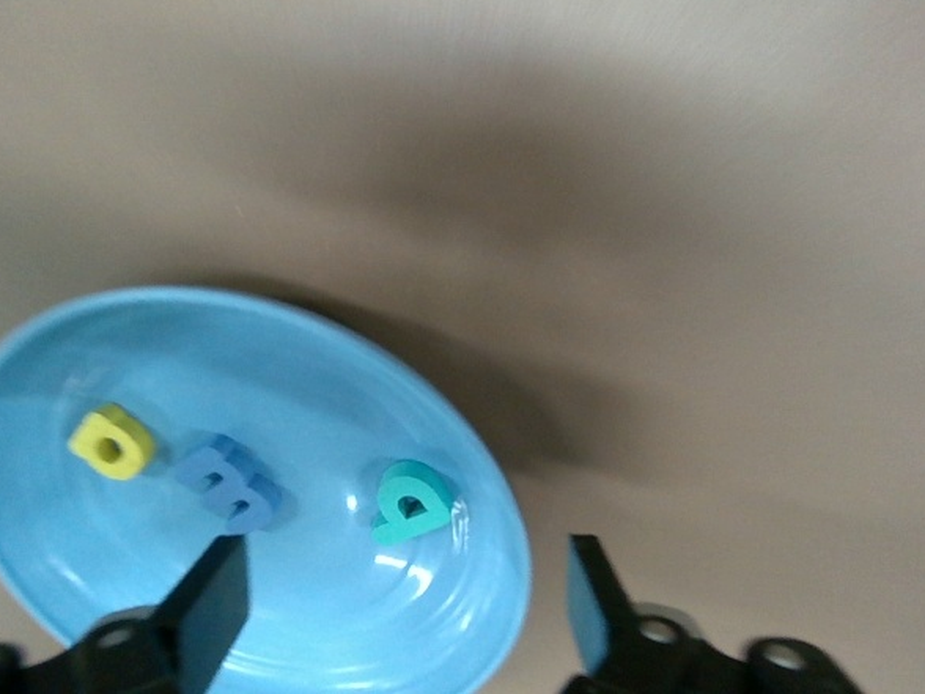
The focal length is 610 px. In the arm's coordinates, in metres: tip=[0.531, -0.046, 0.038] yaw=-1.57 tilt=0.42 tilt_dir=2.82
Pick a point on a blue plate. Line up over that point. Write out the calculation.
Blue plate: at (98, 364)
Spot straight below the gripper: (432, 455)
Error right in the picture ≈ -0.111 m
Error up in the picture ≈ 0.028 m
Picture right, in the arm's axes = (cos(yaw), sin(yaw)) = (cos(-1.57), sin(-1.57)) = (0.001, -1.000)
Picture up, in the arm's axes = (-sin(yaw), cos(yaw)) = (1.000, 0.001)
Move = error right · picture right + error up · picture up = -0.111 · (0.001, -1.000) + 0.028 · (1.000, 0.001) = (0.028, 0.111) m
New position = tip + move = (0.531, -0.046) + (0.028, 0.111) = (0.559, 0.065) m
Length of the move = √(0.028² + 0.111²) = 0.114 m
Lined up before moving (within 0.02 m)? 0.114 ≥ 0.02, so no
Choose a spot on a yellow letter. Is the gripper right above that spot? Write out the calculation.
Yellow letter: at (110, 442)
Spot straight below the gripper: (432, 455)
Error right in the picture ≈ -0.118 m
Error up in the picture ≈ -0.007 m (measured parallel to the ground, though from here the point appears above the landing spot)
Picture right, in the arm's axes = (cos(yaw), sin(yaw)) = (cos(-1.57), sin(-1.57)) = (0.001, -1.000)
Picture up, in the arm's axes = (-sin(yaw), cos(yaw)) = (1.000, 0.001)
Move = error right · picture right + error up · picture up = -0.118 · (0.001, -1.000) + (-0.007) · (1.000, 0.001) = (-0.007, 0.118) m
New position = tip + move = (0.531, -0.046) + (-0.007, 0.118) = (0.524, 0.072) m
Length of the move = √((-0.007)² + 0.118²) = 0.118 m
Lined up (within 0.02 m)? 0.118 ≥ 0.02, so no
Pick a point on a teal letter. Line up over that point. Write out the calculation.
Teal letter: at (409, 502)
Spot straight below the gripper: (432, 455)
Error right in the picture ≈ -0.008 m
Error up in the picture ≈ -0.023 m
Picture right, in the arm's axes = (cos(yaw), sin(yaw)) = (cos(-1.57), sin(-1.57)) = (0.001, -1.000)
Picture up, in the arm's axes = (-sin(yaw), cos(yaw)) = (1.000, 0.001)
Move = error right · picture right + error up · picture up = -0.008 · (0.001, -1.000) + (-0.023) · (1.000, 0.001) = (-0.023, 0.008) m
New position = tip + move = (0.531, -0.046) + (-0.023, 0.008) = (0.508, -0.038) m
Length of the move = √((-0.023)² + 0.008²) = 0.024 m
Lined up before moving (within 0.02 m)? 0.024 ≥ 0.02, so no
